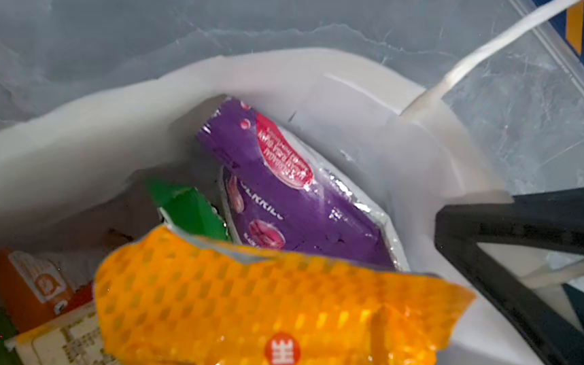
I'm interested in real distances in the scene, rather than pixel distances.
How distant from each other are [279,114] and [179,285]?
9.4cm

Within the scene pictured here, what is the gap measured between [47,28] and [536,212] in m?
0.422

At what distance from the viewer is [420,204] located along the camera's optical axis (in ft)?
0.560

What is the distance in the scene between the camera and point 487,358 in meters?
0.167

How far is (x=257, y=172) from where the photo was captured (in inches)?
6.70

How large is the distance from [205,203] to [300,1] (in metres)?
0.313

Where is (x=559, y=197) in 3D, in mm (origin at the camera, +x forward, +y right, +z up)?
(137, 79, -4)

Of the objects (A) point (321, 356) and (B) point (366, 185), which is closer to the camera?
(A) point (321, 356)

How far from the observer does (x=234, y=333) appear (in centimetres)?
8.3

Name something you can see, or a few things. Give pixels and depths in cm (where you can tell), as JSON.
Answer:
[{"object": "orange packet", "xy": [281, 335], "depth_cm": 8.3}, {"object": "white cord handle", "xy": [527, 24]}]

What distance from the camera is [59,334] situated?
0.170 meters

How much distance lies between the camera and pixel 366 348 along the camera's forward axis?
0.278 ft

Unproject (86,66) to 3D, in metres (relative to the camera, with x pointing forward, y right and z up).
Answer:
(0.402, -0.184, 0.097)

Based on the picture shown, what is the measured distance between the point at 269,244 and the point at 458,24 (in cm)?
38.9

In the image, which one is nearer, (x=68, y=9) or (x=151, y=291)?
(x=151, y=291)

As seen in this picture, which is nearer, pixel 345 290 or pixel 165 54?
pixel 345 290

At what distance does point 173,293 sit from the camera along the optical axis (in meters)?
0.085

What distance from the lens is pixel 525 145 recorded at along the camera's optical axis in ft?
1.490
